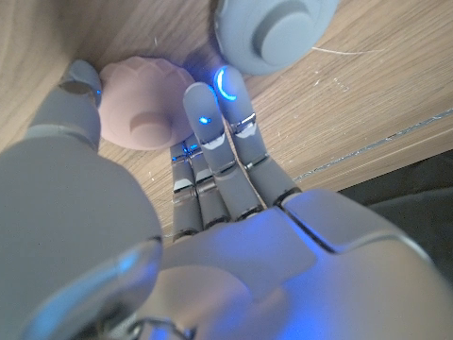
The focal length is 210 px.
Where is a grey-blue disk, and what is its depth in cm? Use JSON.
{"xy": [277, 34], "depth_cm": 9.6}
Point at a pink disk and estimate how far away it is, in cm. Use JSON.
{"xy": [141, 112], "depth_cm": 12.3}
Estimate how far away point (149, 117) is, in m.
0.124
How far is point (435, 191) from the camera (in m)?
0.456
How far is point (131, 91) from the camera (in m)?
0.116
